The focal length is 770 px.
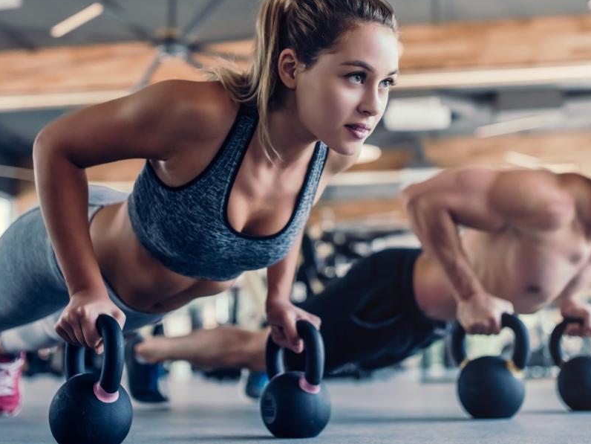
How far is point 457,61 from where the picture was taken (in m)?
5.59

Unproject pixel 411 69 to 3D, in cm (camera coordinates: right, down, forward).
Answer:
(83, -109, 554)

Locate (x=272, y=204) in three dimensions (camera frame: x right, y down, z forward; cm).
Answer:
(-4, -3, 138)

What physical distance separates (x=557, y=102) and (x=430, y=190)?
17.6 ft

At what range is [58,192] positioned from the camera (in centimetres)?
123

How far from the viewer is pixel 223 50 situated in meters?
5.85

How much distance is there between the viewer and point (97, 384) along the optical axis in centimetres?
112

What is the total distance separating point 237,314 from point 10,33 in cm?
277

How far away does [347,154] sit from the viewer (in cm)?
129

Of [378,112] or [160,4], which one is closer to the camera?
[378,112]

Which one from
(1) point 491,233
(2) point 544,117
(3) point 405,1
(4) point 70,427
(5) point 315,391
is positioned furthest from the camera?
(2) point 544,117

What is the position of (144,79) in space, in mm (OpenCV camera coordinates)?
(-958, -898, 4874)

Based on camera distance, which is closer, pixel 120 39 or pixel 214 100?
pixel 214 100

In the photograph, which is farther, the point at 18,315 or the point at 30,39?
the point at 30,39

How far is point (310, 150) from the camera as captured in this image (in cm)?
141

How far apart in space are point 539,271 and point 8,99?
200 inches

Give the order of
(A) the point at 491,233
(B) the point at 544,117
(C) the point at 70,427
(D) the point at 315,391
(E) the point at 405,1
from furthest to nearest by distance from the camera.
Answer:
(B) the point at 544,117
(E) the point at 405,1
(A) the point at 491,233
(D) the point at 315,391
(C) the point at 70,427

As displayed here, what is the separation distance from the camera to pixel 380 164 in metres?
9.40

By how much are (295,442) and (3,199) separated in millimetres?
9039

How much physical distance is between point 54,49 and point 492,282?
492 cm

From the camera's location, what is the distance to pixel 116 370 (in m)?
1.09

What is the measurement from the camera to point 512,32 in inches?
222

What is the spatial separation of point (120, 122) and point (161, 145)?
8 cm
